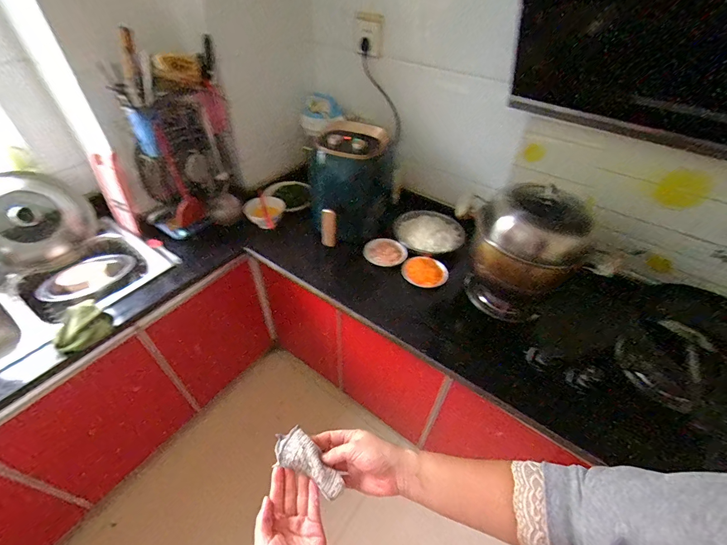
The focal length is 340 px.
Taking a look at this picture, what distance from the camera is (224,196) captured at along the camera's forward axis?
44.64 inches

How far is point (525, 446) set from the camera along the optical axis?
1.307 metres

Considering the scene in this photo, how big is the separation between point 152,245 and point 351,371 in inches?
37.05

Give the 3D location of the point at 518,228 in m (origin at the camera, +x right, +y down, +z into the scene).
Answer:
(0.360, -0.102, 0.784)

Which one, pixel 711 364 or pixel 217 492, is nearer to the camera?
pixel 711 364

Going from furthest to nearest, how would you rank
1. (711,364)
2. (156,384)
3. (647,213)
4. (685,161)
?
(156,384)
(647,213)
(685,161)
(711,364)

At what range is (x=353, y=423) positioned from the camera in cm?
151.5

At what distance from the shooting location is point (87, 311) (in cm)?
83.5

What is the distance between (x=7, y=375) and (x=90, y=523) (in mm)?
522

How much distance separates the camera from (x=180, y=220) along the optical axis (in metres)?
1.061

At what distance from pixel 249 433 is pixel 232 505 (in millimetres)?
245

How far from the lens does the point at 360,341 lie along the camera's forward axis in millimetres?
1496

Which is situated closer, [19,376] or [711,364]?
[711,364]

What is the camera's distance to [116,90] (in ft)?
2.608

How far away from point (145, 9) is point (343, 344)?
50.36 inches

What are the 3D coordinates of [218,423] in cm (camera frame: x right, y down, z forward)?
(-56.8, 59.2, 132.2)

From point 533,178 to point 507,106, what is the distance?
0.289 metres

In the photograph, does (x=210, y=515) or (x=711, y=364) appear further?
(x=210, y=515)

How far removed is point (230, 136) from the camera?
1.114 metres

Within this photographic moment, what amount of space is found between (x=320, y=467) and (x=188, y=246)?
0.895 metres

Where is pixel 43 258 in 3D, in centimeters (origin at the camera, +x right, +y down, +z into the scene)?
(-97.8, -4.3, 103.1)

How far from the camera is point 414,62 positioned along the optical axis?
125.9 cm

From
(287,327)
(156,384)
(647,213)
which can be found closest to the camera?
(647,213)
